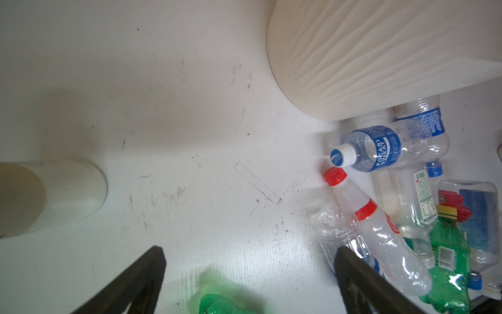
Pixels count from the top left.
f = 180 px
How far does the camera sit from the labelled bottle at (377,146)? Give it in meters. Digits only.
0.242
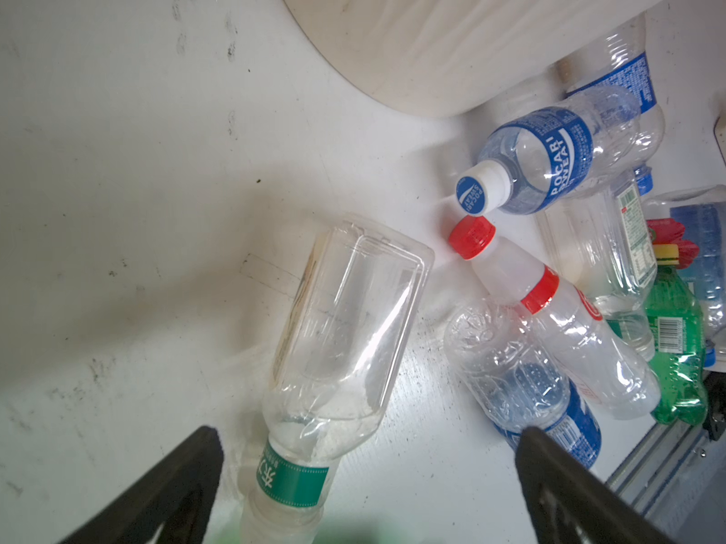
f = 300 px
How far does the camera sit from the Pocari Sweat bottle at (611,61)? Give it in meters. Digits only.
0.249
